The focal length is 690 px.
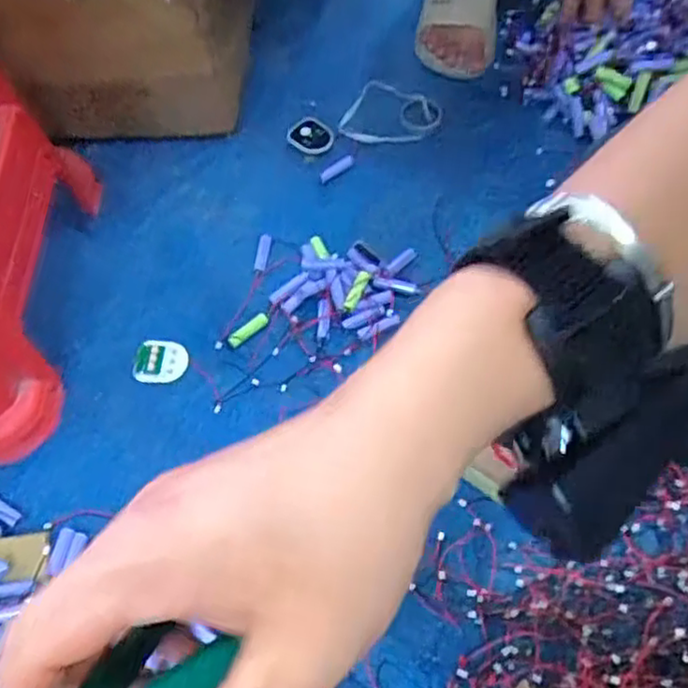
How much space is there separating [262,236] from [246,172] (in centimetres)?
11.6

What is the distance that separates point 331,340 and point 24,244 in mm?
330

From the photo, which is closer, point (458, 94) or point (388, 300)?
point (388, 300)

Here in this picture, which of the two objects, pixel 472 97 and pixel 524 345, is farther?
pixel 472 97

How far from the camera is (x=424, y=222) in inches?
34.60

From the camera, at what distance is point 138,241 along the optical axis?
859mm

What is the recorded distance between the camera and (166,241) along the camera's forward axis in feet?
2.86

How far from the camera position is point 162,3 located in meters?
0.74

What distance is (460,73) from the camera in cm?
94.9

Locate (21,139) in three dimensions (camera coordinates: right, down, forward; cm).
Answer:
(-32.3, -20.5, 68.2)

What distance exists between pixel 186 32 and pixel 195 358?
377 millimetres

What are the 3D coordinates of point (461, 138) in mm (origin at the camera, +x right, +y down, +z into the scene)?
(156, -275, 918)

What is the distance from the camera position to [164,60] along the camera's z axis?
31.98 inches

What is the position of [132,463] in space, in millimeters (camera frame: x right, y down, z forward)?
(-221, 125, 719)

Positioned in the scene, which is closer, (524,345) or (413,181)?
(524,345)

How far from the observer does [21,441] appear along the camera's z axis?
27.75 inches

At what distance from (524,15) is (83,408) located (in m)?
0.77

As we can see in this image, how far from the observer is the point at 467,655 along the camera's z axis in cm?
61.4

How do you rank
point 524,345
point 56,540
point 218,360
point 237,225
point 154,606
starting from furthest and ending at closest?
point 237,225, point 218,360, point 56,540, point 524,345, point 154,606

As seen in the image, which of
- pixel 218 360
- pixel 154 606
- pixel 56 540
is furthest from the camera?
pixel 218 360

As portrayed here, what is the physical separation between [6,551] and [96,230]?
1.260ft

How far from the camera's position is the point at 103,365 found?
77.3 cm

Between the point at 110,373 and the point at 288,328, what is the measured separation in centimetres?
20.4
